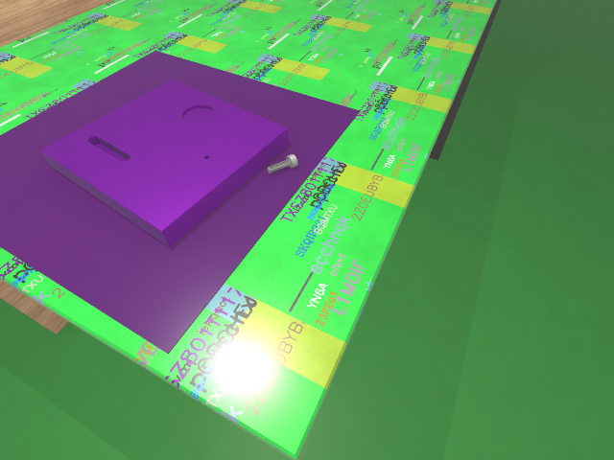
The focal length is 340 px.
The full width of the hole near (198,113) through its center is 1.6 inches.
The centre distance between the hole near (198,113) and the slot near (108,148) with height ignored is 4.5 inches.
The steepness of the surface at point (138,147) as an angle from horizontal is 0 deg.
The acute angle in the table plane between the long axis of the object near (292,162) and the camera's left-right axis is 32 deg.
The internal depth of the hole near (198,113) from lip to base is 0.2 inches.
